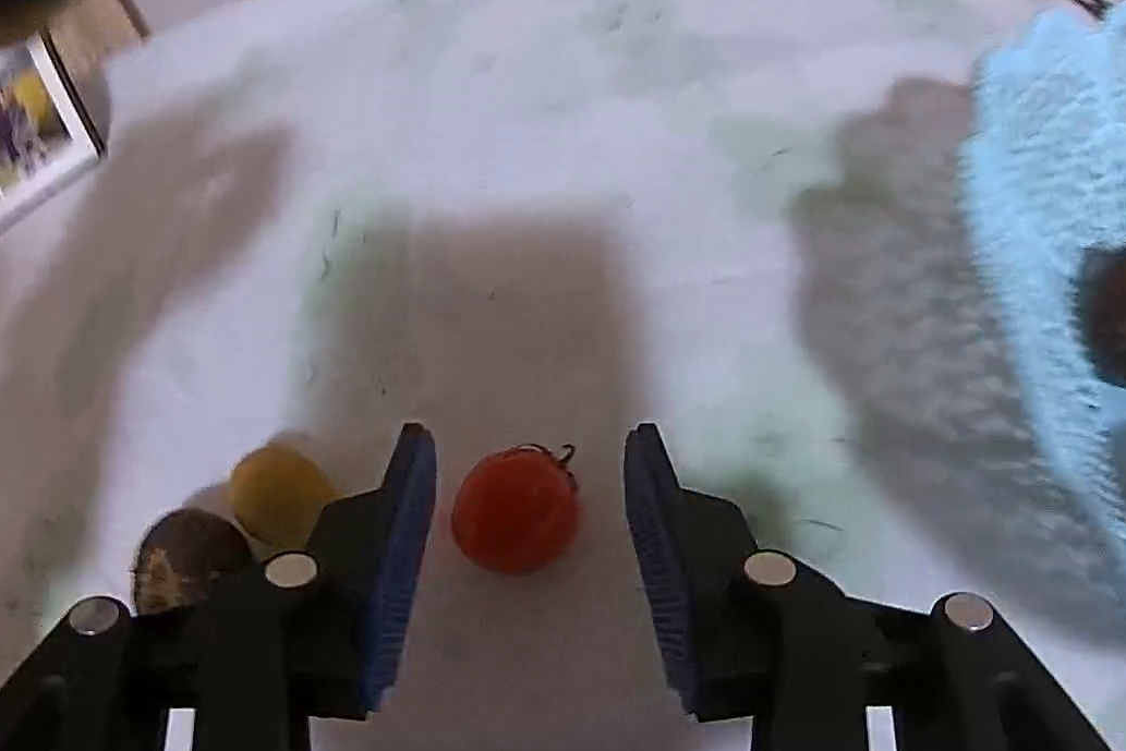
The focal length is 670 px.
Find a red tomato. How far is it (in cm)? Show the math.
Pixel: (516, 515)
Opposite edges: (453, 510), (578, 510)
Size in pixels = 578 - 453 = 125 px
Physical size ≈ 2.5 cm
Depth = focal length * physical size / size in pixels = 670 * 2.5 / 125 = 13.4 cm
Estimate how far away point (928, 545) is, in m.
0.114
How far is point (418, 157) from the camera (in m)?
0.253
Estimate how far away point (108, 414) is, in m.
0.205
